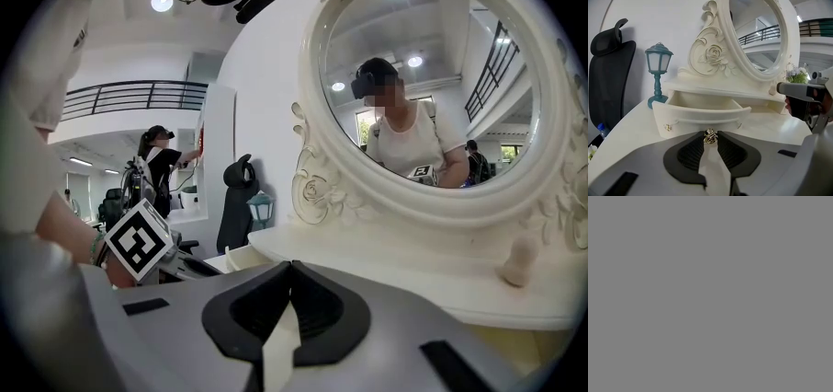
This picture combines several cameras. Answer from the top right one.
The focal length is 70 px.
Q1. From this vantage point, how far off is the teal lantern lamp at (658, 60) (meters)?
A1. 0.136 m

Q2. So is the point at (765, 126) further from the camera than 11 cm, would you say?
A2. yep

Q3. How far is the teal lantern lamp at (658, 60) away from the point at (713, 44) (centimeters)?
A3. 19.0 cm

